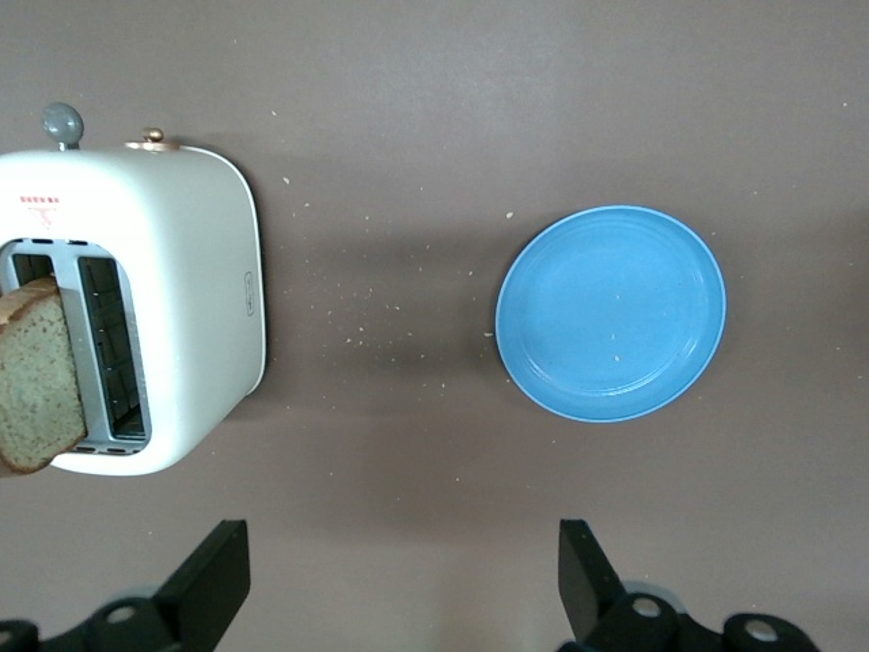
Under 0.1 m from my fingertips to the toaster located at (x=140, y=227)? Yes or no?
No.
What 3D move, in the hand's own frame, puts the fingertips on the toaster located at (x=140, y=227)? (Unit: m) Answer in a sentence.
Move 0.169 m to the left, 0.111 m up and 0.159 m forward.
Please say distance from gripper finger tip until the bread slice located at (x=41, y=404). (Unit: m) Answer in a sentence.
Measured at the fingertips, my distance to the bread slice located at (x=41, y=404) is 0.283 m.
